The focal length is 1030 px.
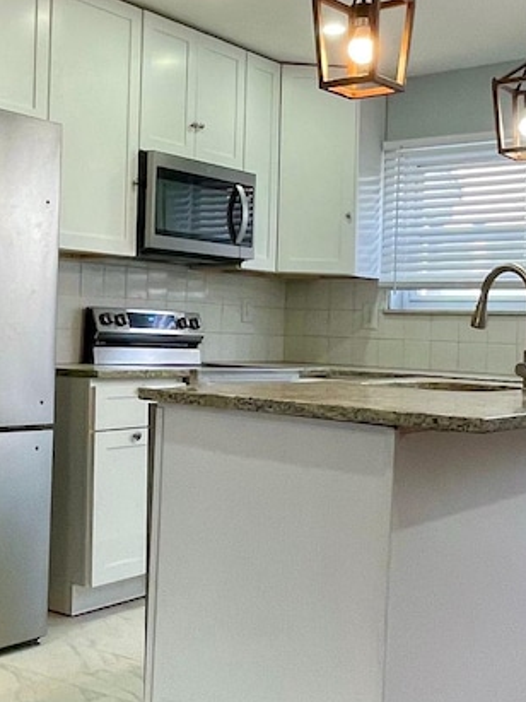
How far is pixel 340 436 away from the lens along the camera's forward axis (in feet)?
6.98

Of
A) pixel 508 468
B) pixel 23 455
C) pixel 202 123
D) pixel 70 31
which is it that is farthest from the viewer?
pixel 202 123

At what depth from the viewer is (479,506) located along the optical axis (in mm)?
2442

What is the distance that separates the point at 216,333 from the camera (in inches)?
203

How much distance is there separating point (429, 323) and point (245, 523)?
3.12 m

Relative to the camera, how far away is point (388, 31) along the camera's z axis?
85.7 inches

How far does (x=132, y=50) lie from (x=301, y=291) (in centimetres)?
188

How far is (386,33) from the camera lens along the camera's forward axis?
7.15ft

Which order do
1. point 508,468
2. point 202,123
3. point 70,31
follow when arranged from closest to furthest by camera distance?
point 508,468
point 70,31
point 202,123

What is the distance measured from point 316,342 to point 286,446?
3.38 metres

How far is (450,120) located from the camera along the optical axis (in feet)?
17.0

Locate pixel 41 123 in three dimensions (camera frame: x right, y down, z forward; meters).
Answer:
(-0.70, -0.72, 3.23)

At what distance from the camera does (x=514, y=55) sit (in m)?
4.94

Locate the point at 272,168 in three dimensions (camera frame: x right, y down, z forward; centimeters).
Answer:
(4, -89, 500)

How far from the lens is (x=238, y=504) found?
2272 millimetres

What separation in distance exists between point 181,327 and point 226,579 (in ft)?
8.13

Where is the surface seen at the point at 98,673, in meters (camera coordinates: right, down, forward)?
(-0.49, 0.96, 3.08)

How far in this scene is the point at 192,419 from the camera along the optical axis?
2.35 meters

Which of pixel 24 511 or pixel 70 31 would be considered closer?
pixel 24 511

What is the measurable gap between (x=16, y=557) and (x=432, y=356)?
2616 millimetres

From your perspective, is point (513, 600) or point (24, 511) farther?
point (24, 511)

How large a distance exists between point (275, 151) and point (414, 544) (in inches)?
125

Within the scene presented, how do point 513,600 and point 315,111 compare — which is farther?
point 315,111
